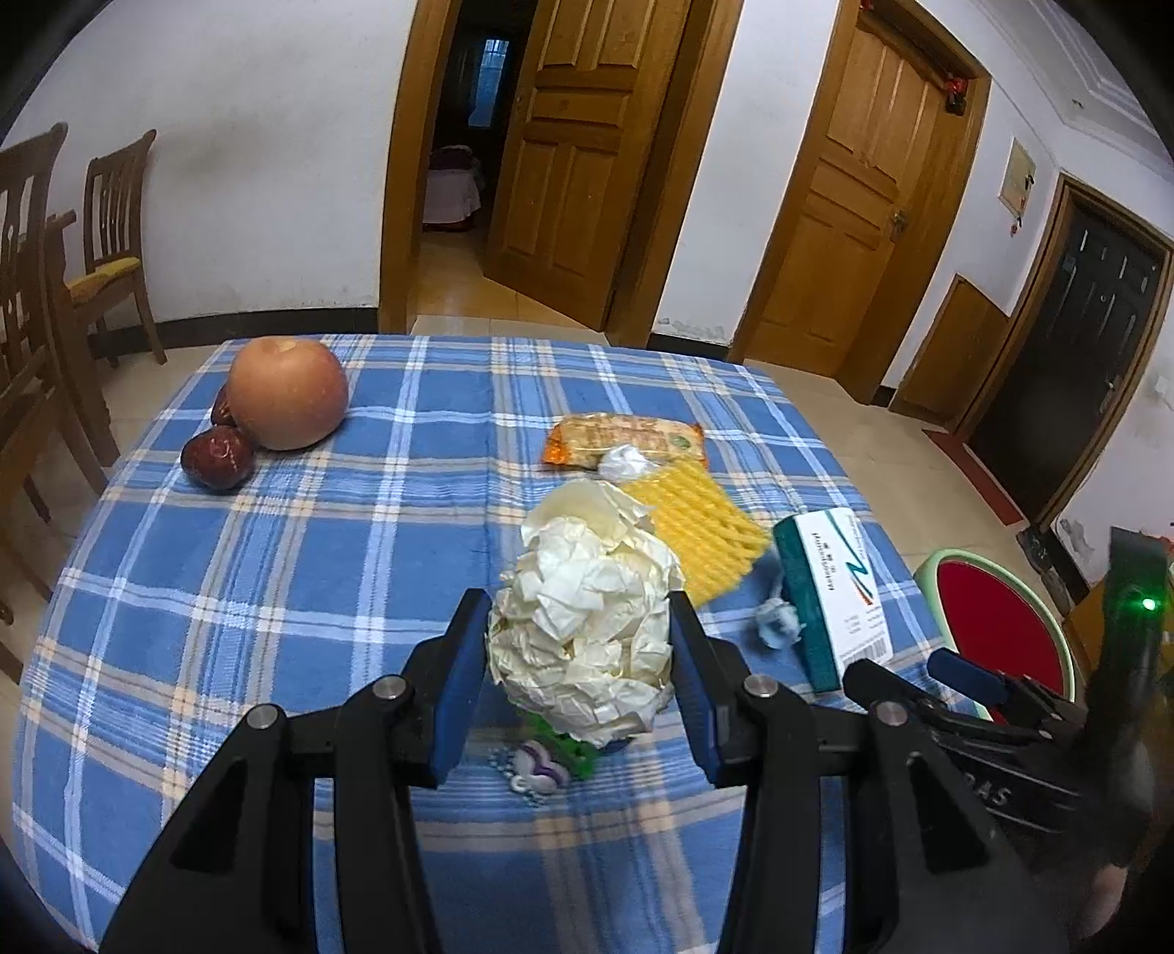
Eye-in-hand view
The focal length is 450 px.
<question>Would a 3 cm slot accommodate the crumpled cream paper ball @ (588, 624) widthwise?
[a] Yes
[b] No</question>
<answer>b</answer>
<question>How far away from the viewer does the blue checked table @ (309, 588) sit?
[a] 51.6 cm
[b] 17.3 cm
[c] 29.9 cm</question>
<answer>b</answer>
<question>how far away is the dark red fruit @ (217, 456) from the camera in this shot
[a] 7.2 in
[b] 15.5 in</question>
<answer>a</answer>
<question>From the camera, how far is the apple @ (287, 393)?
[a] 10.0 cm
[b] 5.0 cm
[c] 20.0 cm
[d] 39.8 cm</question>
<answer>c</answer>
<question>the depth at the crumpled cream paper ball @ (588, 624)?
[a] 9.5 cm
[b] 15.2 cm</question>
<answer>a</answer>
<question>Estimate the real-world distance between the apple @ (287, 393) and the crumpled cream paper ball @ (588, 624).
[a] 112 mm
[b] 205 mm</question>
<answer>b</answer>
